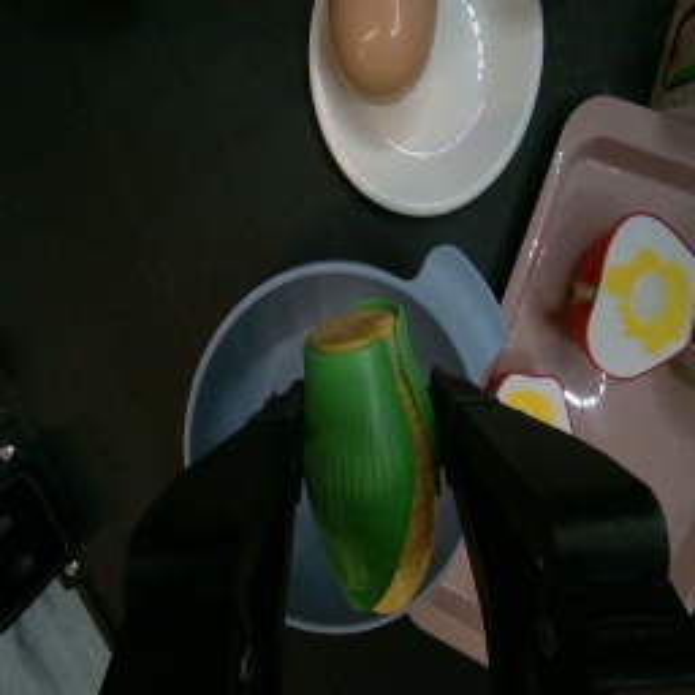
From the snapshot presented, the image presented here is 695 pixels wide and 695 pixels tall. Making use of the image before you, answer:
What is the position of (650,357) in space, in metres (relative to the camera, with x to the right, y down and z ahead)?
(0.132, 0.000, 0.185)

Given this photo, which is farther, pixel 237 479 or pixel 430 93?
pixel 430 93

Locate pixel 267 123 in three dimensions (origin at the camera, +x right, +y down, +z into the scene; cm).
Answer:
(-3.6, -7.8, 19.0)

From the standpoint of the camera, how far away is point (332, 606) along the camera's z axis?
0.658 feet

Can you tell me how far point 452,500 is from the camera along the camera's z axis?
19.0 cm

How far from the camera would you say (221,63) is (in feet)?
0.608

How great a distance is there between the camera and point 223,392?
0.179 metres

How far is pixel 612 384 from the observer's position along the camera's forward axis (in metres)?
0.209

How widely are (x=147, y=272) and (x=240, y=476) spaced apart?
0.147 m

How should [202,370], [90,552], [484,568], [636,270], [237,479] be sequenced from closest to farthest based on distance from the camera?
1. [237,479]
2. [484,568]
3. [202,370]
4. [636,270]
5. [90,552]

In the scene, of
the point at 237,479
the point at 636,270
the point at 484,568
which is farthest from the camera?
the point at 636,270

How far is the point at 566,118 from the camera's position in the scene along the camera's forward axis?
0.185 metres

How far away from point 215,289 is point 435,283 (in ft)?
0.359

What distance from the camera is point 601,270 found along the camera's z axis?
17.6 cm

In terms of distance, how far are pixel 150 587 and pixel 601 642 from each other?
2.90 inches

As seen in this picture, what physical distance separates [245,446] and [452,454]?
0.059m

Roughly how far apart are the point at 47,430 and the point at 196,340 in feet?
0.303

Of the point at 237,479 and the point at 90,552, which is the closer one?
the point at 237,479

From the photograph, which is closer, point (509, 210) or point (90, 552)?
point (509, 210)

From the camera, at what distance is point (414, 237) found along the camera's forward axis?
0.199 meters

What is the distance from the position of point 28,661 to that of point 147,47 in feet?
0.899

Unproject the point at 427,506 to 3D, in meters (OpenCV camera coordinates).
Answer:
(0.021, 0.030, 0.115)

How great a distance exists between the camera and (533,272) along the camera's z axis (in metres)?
0.199
